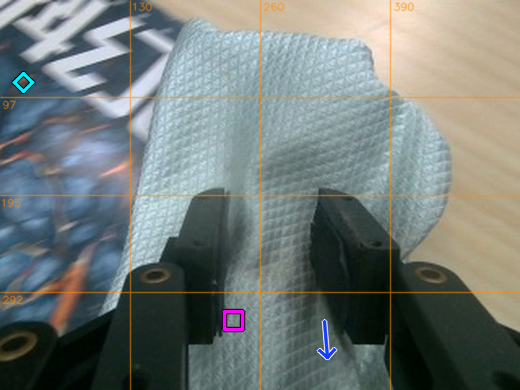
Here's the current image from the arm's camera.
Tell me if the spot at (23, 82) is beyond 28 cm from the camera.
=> no
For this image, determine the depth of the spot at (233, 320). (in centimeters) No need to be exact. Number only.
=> 9
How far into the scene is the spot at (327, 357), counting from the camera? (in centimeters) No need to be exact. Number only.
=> 9
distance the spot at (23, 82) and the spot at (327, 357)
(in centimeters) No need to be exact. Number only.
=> 14
